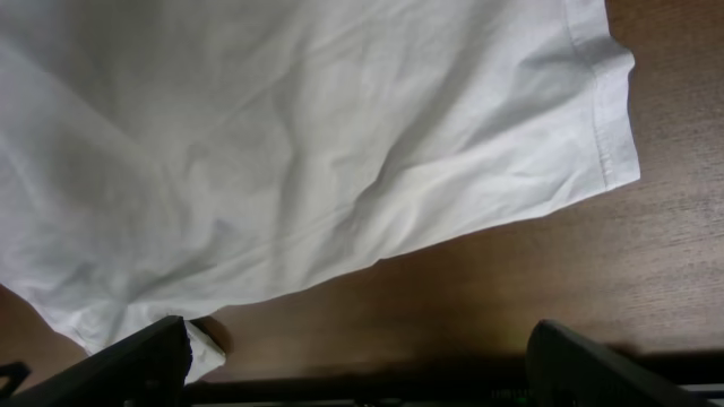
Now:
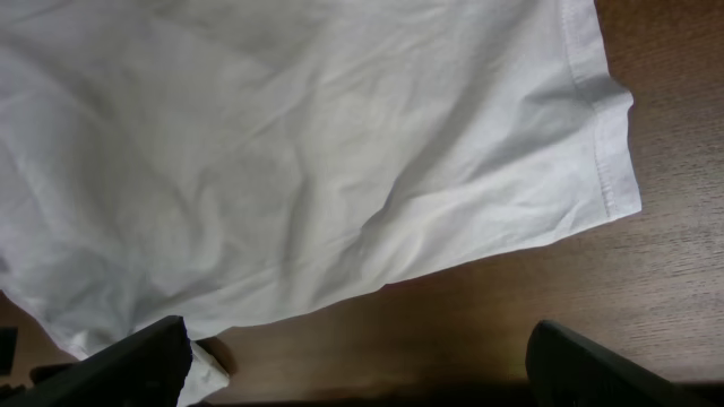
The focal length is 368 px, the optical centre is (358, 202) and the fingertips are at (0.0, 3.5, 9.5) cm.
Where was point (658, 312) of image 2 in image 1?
[654, 282]
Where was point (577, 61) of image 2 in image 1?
[576, 22]
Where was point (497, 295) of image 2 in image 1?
[491, 268]
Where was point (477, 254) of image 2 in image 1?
[472, 227]
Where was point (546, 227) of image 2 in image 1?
[543, 198]
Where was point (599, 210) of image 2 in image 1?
[596, 179]
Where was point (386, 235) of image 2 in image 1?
[379, 209]
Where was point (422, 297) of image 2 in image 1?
[416, 272]
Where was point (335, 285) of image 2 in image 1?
[328, 261]
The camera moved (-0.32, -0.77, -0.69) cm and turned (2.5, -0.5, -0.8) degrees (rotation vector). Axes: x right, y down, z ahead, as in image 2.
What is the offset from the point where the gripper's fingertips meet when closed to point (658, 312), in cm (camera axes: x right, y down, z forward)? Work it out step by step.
Match in image 1: (654, 282)
Lens distortion: small
With the camera's turn undone = (654, 282) rotated by (-2.5, 0.5, 0.8) degrees = (661, 304)
Shift in y = 304 - 312 = -8 px, too small to triangulate
Depth ≈ 25.1 cm
Right of the camera ≈ 20.7 cm
Down from the camera ≈ 7.6 cm
Offset = (right, down, depth) - fingertips = (20.7, 7.6, 25.1) - (0.0, 3.5, 9.5) = (20.7, 4.1, 15.6) cm
Is that point where the fingertips would close? no
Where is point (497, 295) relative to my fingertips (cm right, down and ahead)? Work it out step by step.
Match in image 1: (491, 268)
Lens distortion: small
With the camera's turn undone = (491, 268) rotated by (-2.5, 0.5, 0.8) degrees = (495, 287)
Shift in y = 287 - 295 = -8 px, too small to triangulate
Depth ≈ 28.0 cm
Right of the camera = (x - centre x) * depth / focal length = (497 - 358) * 28.0 / 368 = 10.6 cm
Down from the camera = (y - centre y) * depth / focal length = (295 - 202) * 28.0 / 368 = 7.1 cm
Offset = (right, down, depth) - fingertips = (10.6, 7.1, 28.0) - (0.0, 3.5, 9.5) = (10.6, 3.6, 18.5) cm
Is that point where the fingertips would close? no
